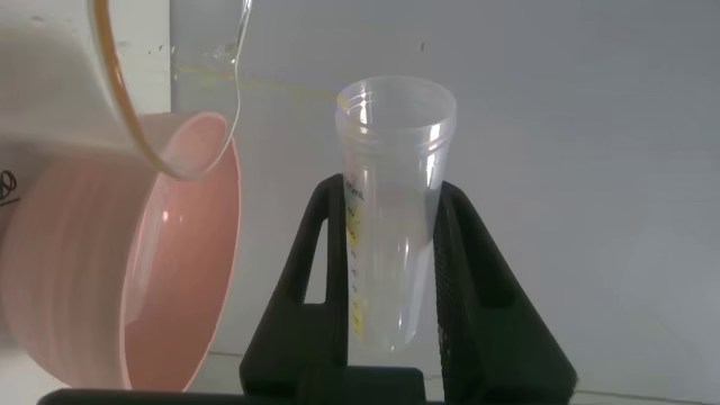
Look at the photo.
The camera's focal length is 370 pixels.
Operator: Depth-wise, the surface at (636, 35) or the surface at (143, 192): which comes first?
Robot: surface at (143, 192)
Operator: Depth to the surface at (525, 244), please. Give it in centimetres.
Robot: 34.6
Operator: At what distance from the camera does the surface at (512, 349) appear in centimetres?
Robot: 7.1
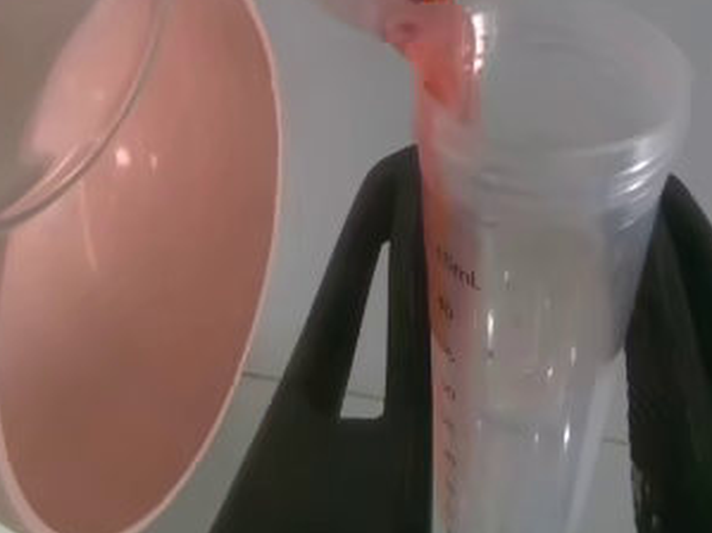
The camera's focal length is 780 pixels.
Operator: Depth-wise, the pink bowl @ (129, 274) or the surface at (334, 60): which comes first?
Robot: pink bowl @ (129, 274)
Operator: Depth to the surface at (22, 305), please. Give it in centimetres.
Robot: 23.9
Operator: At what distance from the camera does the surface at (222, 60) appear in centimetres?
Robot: 24.0
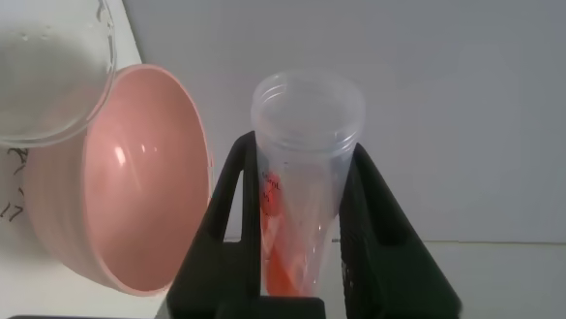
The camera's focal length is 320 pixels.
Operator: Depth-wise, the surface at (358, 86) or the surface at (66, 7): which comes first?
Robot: surface at (66, 7)
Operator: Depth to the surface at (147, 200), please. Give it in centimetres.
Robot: 25.8
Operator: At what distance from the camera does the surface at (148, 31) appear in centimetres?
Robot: 29.0
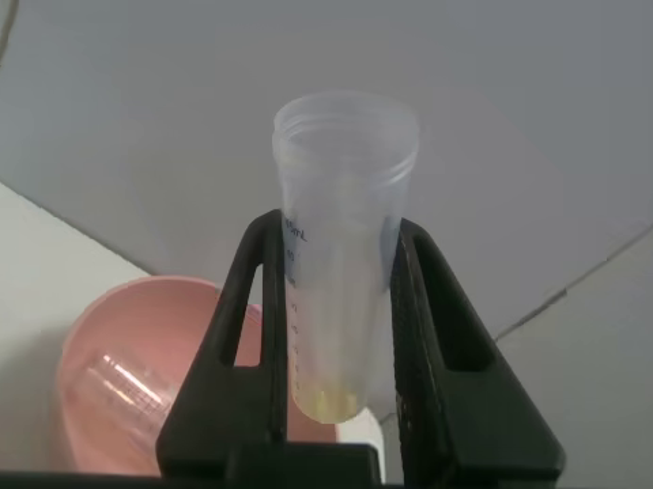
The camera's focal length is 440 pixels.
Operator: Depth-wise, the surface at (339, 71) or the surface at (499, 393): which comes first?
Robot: surface at (499, 393)
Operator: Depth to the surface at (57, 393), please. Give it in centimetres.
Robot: 16.1
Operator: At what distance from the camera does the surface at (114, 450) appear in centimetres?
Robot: 21.5
